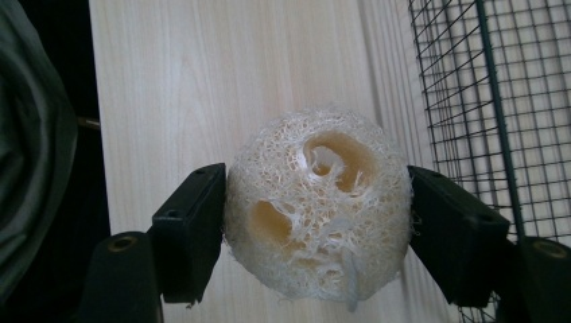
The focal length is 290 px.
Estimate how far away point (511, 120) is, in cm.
21.8
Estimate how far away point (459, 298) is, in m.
0.071
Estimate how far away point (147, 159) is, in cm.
22.2
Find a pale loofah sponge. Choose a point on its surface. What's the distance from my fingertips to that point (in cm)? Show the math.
Where the fingertips would meet: at (308, 178), depth ≈ 11.2 cm
Pale loofah sponge: at (318, 203), depth ≈ 8.1 cm
Forward = object depth − fingertip depth = 8.1 − 11.2 = -3.1 cm
Right of the fingertips ≈ 0.0 cm
Down from the fingertips ≈ 0.5 cm
Distance = √(forward² + right² + down²) = √((-3.1)² + 0.0² + 0.5²) = 3.1 cm
